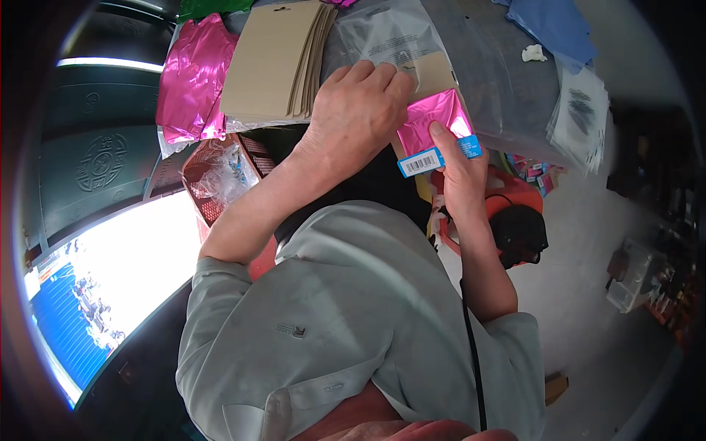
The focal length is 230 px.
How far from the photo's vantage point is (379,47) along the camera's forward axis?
22.5cm

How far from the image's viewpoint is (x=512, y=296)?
0.33 m

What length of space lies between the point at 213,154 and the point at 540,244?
1447 millimetres

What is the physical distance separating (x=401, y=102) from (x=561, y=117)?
11.96 inches

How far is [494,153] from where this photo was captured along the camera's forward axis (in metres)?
1.04

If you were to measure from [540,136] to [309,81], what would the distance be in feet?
1.19

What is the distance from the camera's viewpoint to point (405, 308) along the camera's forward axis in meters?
0.25

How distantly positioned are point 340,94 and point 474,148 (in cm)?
17.6

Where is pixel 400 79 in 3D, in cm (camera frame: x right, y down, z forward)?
(3.5, -14.4, 19.1)

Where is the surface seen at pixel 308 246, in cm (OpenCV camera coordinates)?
(-10.0, 4.0, 38.5)

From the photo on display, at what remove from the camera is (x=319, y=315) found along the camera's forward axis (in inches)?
9.44

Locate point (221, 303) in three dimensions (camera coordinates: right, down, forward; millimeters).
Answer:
(-183, 101, 231)

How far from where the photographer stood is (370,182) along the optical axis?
50.0 centimetres

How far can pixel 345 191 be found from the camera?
1.637 ft

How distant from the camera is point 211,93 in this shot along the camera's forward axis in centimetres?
26.0

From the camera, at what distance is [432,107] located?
0.25 m
